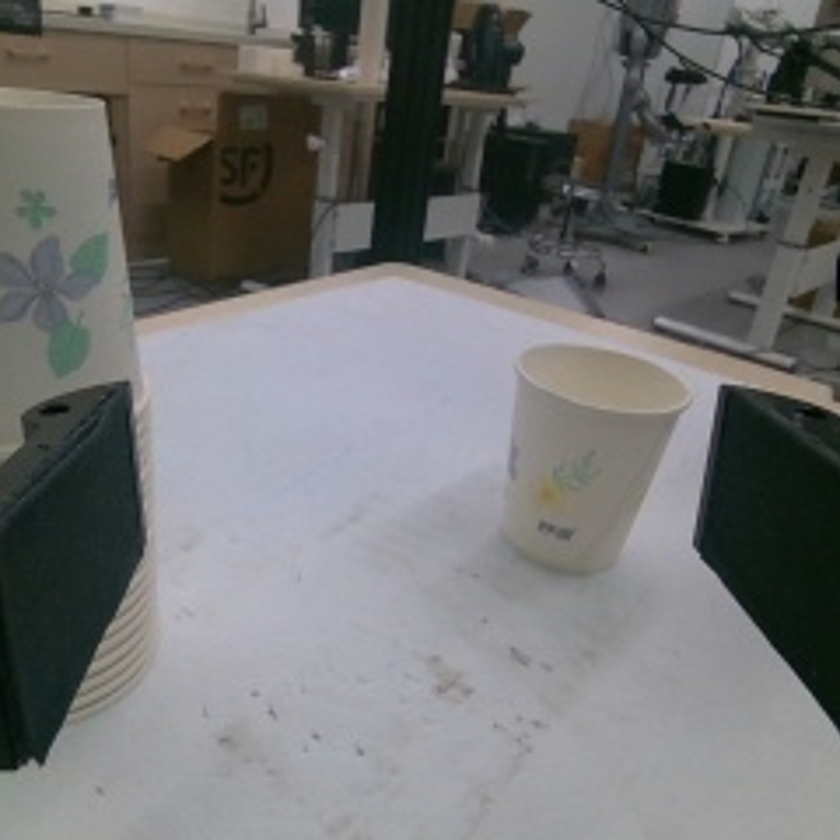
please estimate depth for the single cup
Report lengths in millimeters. 294
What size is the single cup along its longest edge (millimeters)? 98
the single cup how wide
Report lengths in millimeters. 61
